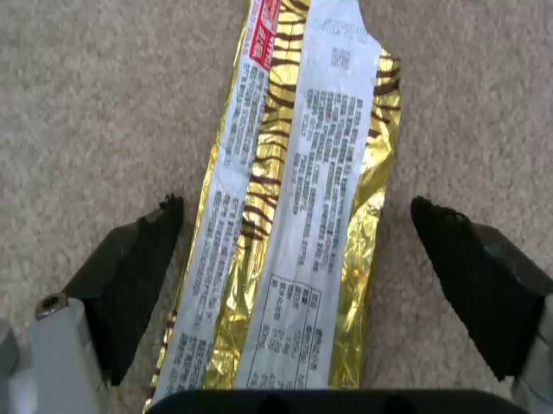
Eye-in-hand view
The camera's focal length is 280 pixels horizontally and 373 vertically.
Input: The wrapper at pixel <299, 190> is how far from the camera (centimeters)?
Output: 12.2
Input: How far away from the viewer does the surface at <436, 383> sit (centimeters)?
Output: 11.4
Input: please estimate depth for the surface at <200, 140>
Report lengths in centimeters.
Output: 12.8
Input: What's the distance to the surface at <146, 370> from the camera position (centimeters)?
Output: 11.6
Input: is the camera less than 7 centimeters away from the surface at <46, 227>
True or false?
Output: False
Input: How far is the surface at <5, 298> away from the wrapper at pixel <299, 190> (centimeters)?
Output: 12.5
